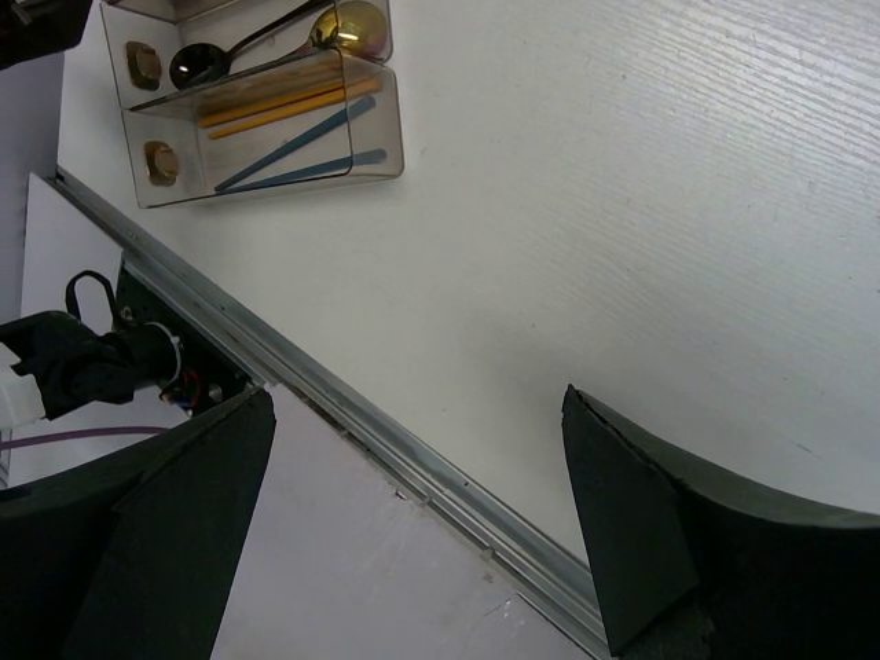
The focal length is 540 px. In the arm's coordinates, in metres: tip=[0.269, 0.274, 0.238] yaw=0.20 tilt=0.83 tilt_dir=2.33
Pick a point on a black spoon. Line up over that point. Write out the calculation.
Black spoon: pixel (206, 62)
Spot straight below the gripper: (609, 303)
Offset right in the image: about -0.332 m
Offset up in the image: about 0.178 m
Image right, in the arm's axes = (cos(yaw), sin(yaw)) = (cos(0.20), sin(0.20)) = (0.980, 0.199)
Image up, in the arm's axes = (-sin(yaw), cos(yaw)) = (-0.199, 0.980)
Move = offset right * image right + offset up * image up = -0.332 * (0.980, 0.199) + 0.178 * (-0.199, 0.980) = (-0.361, 0.108) m
Goal = tip + move = (0.269, 0.274) + (-0.361, 0.108) = (-0.092, 0.382) m
Distance to move = sqrt((-0.361)^2 + 0.108^2) = 0.377 m
Lined up to begin with (within 0.02 m)? 0.377 >= 0.02, so no
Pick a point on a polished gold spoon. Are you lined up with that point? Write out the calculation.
Polished gold spoon: pixel (351, 25)
Spot straight below the gripper: (609, 303)
Offset right in the image: about -0.181 m
Offset up in the image: about 0.181 m
Image right, in the arm's axes = (cos(yaw), sin(yaw)) = (cos(0.20), sin(0.20)) = (0.980, 0.199)
Image up, in the arm's axes = (-sin(yaw), cos(yaw)) = (-0.199, 0.980)
Move = offset right * image right + offset up * image up = -0.181 * (0.980, 0.199) + 0.181 * (-0.199, 0.980) = (-0.213, 0.141) m
Goal = tip + move = (0.269, 0.274) + (-0.213, 0.141) = (0.056, 0.415) m
Distance to move = sqrt((-0.213)^2 + 0.141^2) = 0.255 m
Lined up (within 0.02 m)? 0.255 >= 0.02, so no
